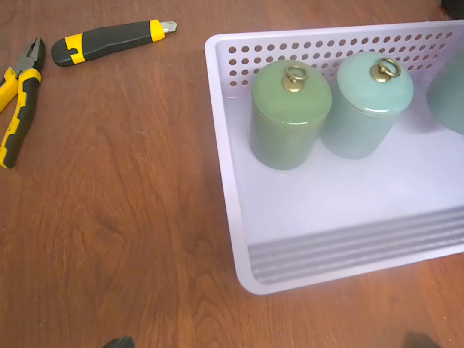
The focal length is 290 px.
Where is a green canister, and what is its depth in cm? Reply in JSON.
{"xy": [290, 89], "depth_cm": 27.4}
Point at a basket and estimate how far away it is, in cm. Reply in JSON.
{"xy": [456, 193], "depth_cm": 35.0}
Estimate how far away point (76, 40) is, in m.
0.376
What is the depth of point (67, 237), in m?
0.290
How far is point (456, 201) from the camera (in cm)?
34.6
